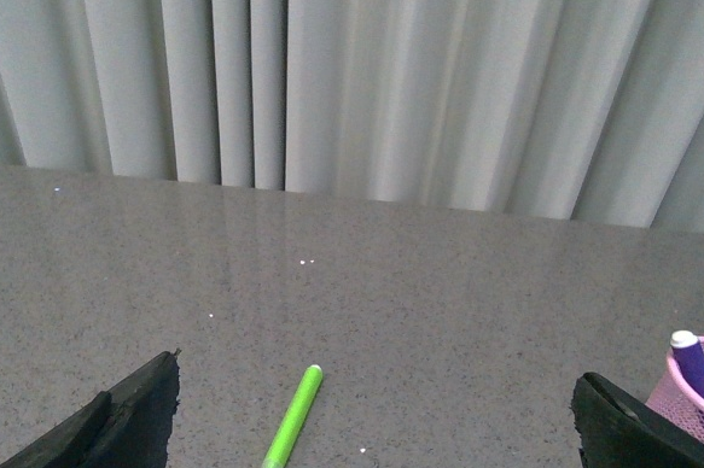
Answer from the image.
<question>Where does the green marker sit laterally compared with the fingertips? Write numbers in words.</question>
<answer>Four centimetres left.</answer>
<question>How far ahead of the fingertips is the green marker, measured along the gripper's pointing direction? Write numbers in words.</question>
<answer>Sixteen centimetres.</answer>
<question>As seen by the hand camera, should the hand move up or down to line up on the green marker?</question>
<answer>Down.</answer>
